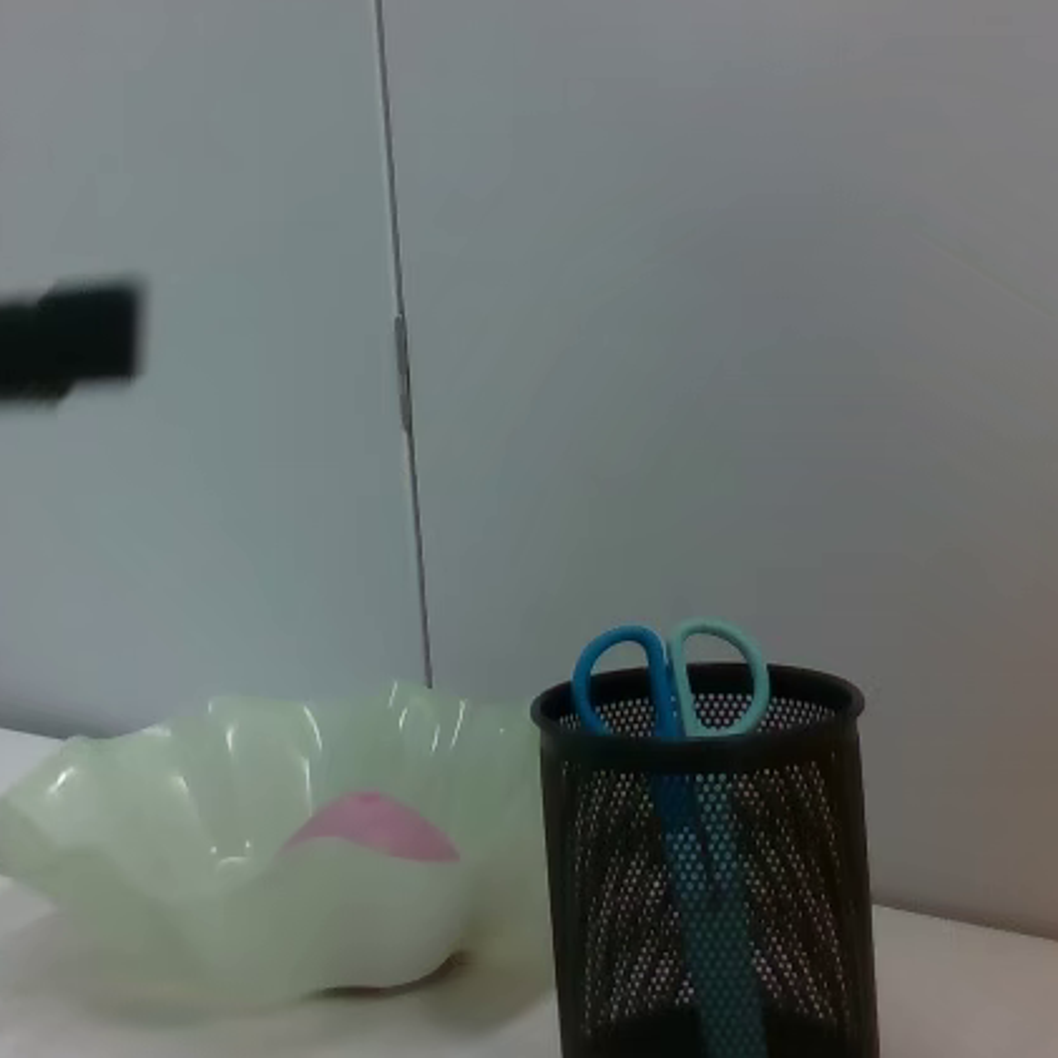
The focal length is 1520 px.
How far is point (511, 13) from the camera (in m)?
0.578
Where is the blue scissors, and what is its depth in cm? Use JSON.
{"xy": [697, 818], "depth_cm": 35.0}
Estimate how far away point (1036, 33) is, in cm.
44.6
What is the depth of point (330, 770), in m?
0.609
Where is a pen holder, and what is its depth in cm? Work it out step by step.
Pixel: (740, 900)
Opposite edges: (548, 872), (864, 858)
Span in the image = √((864 - 548)² + (872 - 858)²) = 316 px
Real span ≈ 7.6 cm
Depth = focal length × real span / span in the image = 1520 × 7.6 / 316 = 36.6 cm
